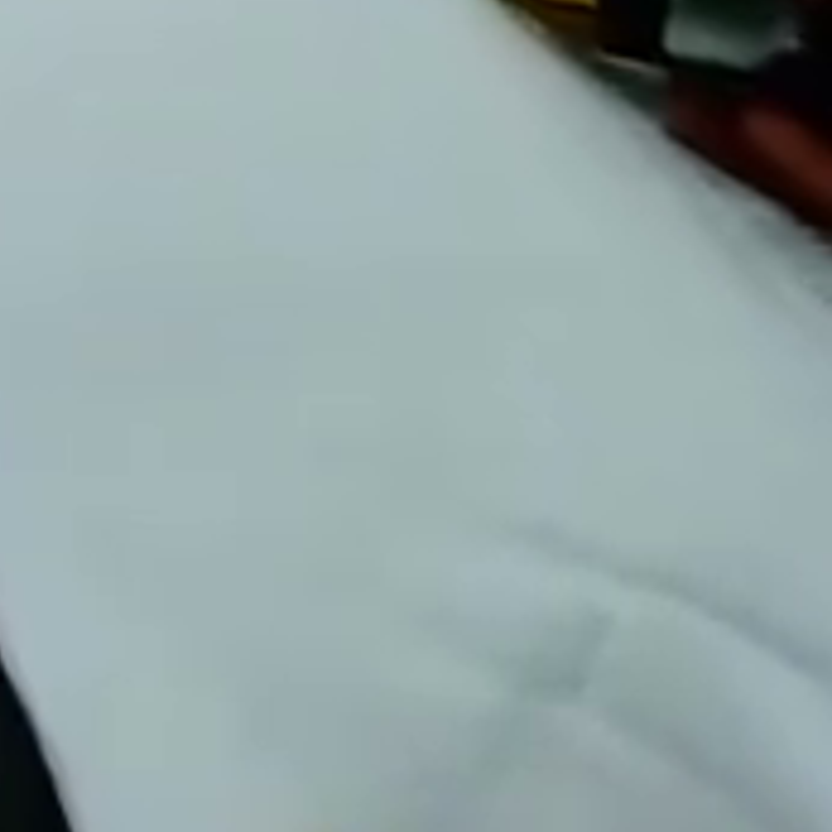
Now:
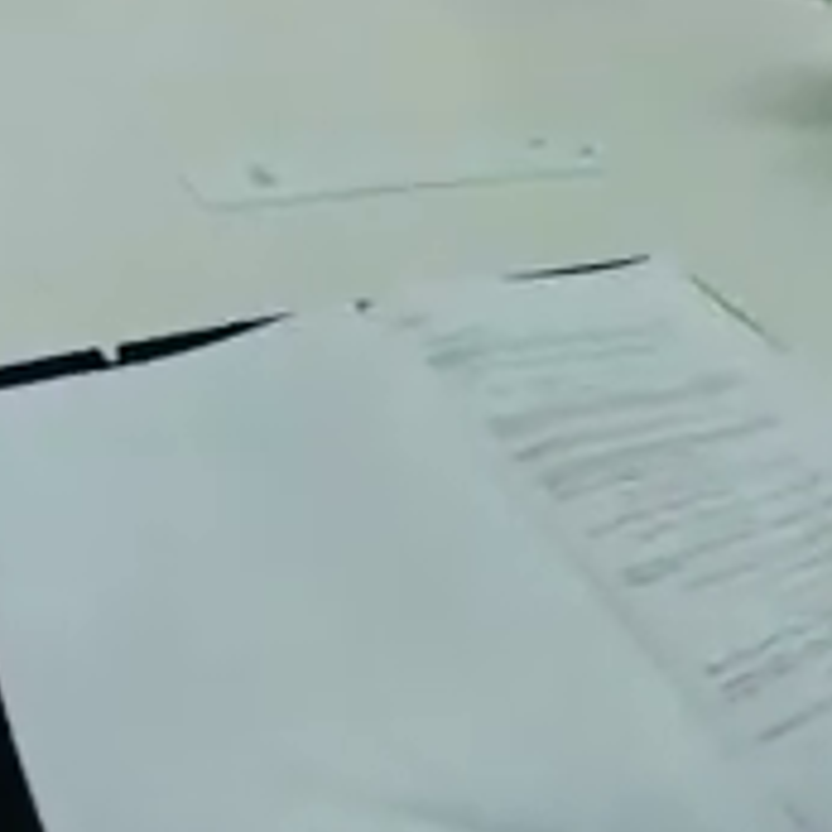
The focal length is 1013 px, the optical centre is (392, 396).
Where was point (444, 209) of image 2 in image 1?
out of view
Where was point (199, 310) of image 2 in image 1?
out of view
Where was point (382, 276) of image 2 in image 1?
out of view
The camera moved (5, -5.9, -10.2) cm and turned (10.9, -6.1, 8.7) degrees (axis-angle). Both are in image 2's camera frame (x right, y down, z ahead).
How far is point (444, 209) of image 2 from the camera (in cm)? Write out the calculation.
Same point in image 1: out of view, so can't triangulate
Estimated depth ~ 56.5 cm
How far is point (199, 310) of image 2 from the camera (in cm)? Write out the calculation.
Same point in image 1: out of view, so can't triangulate
Estimated depth ~ 44.8 cm
